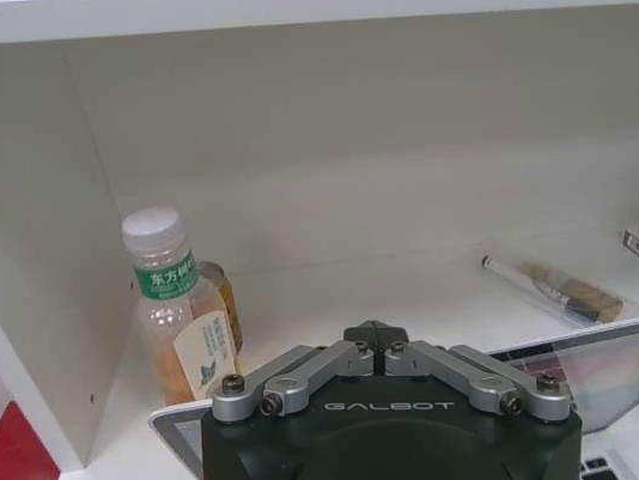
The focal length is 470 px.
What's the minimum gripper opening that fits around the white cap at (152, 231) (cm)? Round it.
About 4 centimetres.
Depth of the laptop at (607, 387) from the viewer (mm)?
About 292 millimetres.
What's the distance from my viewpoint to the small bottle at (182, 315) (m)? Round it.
About 0.33 metres.
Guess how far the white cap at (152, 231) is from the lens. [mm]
About 301 millimetres.
